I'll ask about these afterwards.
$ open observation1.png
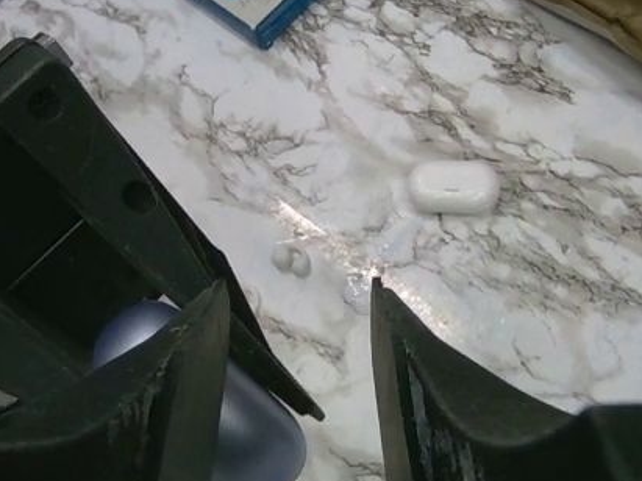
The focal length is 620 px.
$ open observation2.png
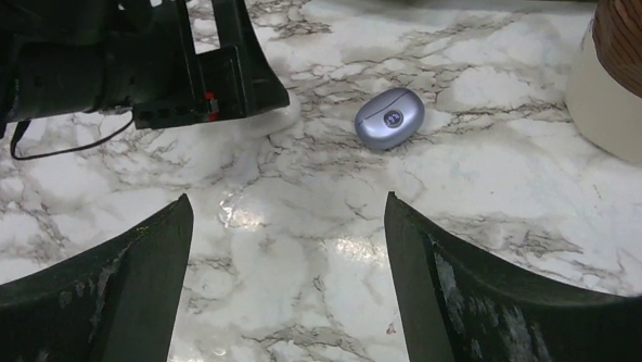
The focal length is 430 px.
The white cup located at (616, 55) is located 23.9 cm from the end effector's fingertips.
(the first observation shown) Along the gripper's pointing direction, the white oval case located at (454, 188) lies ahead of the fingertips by 22.2 cm.
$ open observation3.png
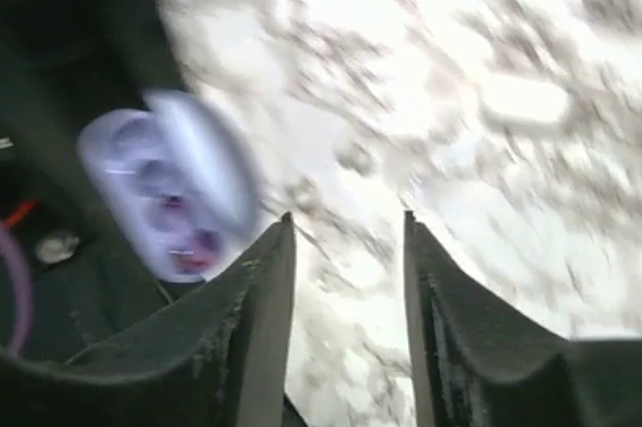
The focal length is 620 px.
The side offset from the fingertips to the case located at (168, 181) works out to 6.0 cm to the left.
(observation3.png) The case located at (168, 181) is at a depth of 20.0 cm.
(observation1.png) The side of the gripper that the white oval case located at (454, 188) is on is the right.
